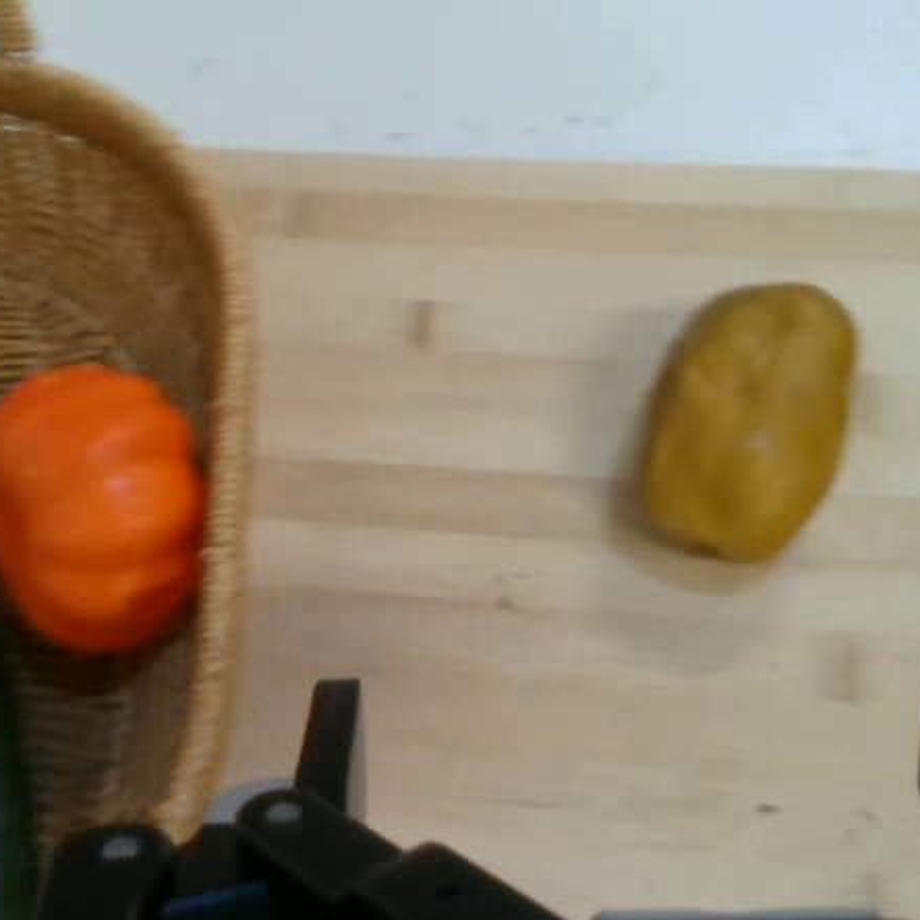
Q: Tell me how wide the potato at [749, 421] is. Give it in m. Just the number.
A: 0.058
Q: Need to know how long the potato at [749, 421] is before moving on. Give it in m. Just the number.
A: 0.087
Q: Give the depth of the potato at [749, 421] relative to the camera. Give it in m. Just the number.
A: 0.365
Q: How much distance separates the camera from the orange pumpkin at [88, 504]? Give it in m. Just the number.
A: 0.340
